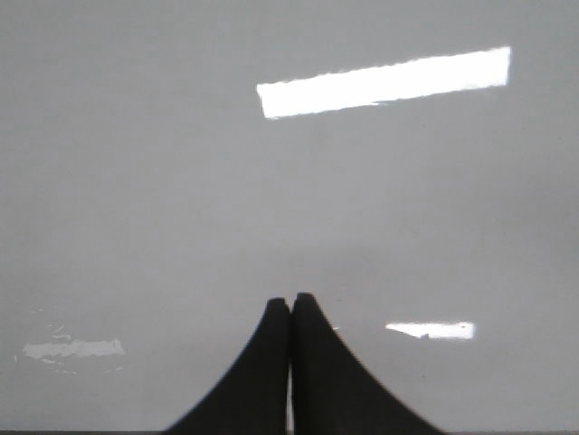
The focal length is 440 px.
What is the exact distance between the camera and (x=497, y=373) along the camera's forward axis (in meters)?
0.29

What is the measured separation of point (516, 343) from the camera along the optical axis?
0.29 metres

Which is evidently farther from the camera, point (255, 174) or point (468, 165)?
point (255, 174)

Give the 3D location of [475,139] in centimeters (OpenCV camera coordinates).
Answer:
(13.0, -4.9, 31.9)

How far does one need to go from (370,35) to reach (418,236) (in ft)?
0.52

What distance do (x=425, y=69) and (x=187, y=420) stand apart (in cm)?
32.0

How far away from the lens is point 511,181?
12.22 inches

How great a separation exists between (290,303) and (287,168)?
0.10 metres

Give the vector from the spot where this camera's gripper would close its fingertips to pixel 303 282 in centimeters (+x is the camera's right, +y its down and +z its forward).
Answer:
(0.7, 2.2, 20.4)

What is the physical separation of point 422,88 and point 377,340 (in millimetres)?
185

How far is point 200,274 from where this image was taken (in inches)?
13.18

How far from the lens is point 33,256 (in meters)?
0.36

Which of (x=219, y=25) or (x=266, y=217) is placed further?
(x=219, y=25)

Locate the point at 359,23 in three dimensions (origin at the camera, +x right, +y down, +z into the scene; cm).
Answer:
(5.2, -14.4, 34.7)

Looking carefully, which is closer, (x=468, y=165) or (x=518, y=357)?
(x=518, y=357)

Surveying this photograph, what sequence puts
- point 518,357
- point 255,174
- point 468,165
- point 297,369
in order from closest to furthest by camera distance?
point 297,369
point 518,357
point 468,165
point 255,174

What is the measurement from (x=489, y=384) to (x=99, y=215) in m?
0.31

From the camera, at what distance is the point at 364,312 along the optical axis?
1.021 feet

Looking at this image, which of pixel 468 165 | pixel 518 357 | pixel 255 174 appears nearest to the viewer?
pixel 518 357

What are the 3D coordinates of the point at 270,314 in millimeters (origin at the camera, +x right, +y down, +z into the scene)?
(-5, 24, 101)

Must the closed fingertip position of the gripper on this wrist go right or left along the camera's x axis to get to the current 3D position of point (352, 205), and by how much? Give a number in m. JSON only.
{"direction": "right", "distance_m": 0.043}

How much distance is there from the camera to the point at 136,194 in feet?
1.16

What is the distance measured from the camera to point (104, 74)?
376 millimetres

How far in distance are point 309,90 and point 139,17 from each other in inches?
6.41

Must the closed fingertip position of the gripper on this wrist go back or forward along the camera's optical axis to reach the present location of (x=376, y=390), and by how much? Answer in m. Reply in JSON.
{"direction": "back", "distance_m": 0.044}

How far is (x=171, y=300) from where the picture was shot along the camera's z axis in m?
0.34

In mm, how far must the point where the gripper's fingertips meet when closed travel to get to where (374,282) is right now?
205
